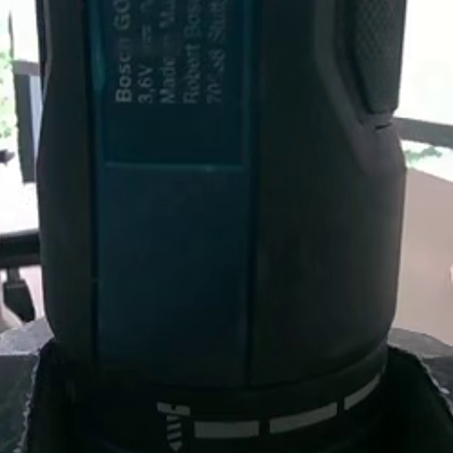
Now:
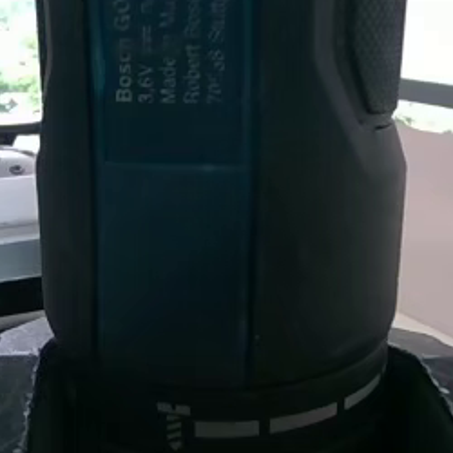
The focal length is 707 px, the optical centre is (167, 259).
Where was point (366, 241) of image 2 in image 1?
on the gripper
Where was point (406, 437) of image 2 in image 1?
on the gripper
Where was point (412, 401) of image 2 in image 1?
on the gripper
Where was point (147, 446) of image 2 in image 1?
on the gripper
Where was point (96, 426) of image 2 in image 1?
on the gripper
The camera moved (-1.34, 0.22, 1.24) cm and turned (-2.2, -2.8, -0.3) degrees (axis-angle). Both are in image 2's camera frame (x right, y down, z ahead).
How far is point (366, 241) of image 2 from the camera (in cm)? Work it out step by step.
Match in image 1: it moves with the camera, so can't triangulate
Depth by eye: about 7.0 cm
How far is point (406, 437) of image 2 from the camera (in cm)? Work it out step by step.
Match in image 1: it moves with the camera, so can't triangulate
Depth by eye: about 7.7 cm
